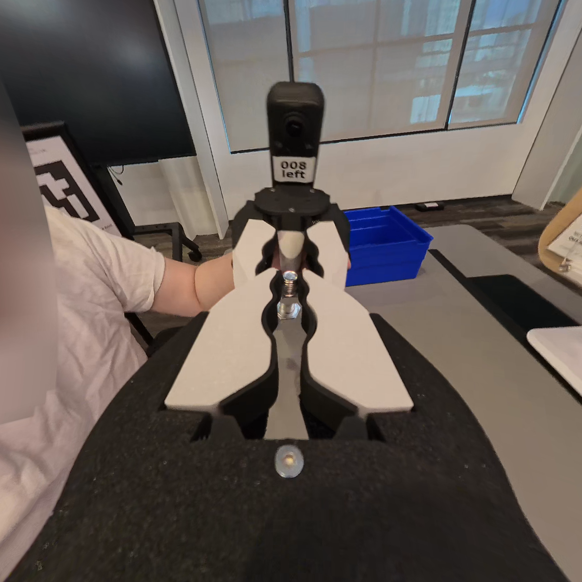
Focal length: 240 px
From the camera's point of view, how much farther is the bin at <387, 245> than the nut at <288, 310>?
A. 33.7 cm B. 50.5 cm
A.
How far is the bolt at <289, 285> from where the picture was taken?
A. 7.4 cm B. 13.2 cm
B.
So how far away from us is pixel <305, 98> in this picture?
A. 4.6 cm B. 17.6 cm C. 34.6 cm D. 9.0 cm
B.
Verify: pixel <330, 116> has smaller depth from the camera than the table at <441, 330>.
A. No B. Yes
A.
What's the distance to pixel <98, 127> from the camera position?
A. 64.6 cm B. 91.7 cm C. 130.3 cm
C.
For the log: distance between pixel <219, 364> and pixel <305, 98>?
A. 11.1 cm B. 19.4 cm
B.
What depth does the camera see pixel <61, 124> at?
A. 115.7 cm B. 55.0 cm C. 26.1 cm D. 12.4 cm
B.
